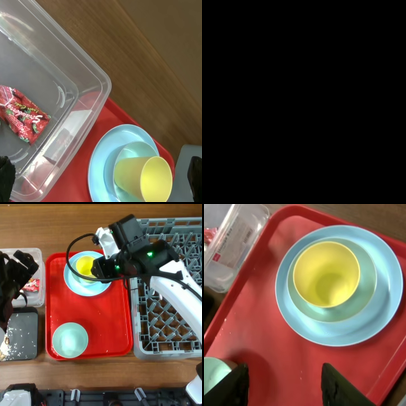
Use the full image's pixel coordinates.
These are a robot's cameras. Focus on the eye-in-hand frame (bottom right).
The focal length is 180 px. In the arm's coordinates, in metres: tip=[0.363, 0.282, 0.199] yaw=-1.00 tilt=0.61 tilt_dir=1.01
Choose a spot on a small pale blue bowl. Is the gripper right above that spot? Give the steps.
Small pale blue bowl: at (366, 287)
Going straight down, the gripper lands at: (320, 342)
Error right in the image ≈ 0.062 m
Error up in the image ≈ 0.072 m
Image right, in the arm's axes = (cos(yaw), sin(yaw)) = (cos(-1.00), sin(-1.00)) = (0.540, -0.841)
Image up, in the arm's axes = (-sin(yaw), cos(yaw)) = (0.841, 0.540)
Move = error right × image right + error up × image up = 0.062 × (0.540, -0.841) + 0.072 × (0.841, 0.540) = (0.094, -0.013) m
Target = tip + move = (0.363, 0.282) + (0.094, -0.013) = (0.457, 0.269) m
Length of the move = √(0.094² + (-0.013)²) = 0.095 m
Lined up (within 0.02 m)? 0.095 ≥ 0.02, so no
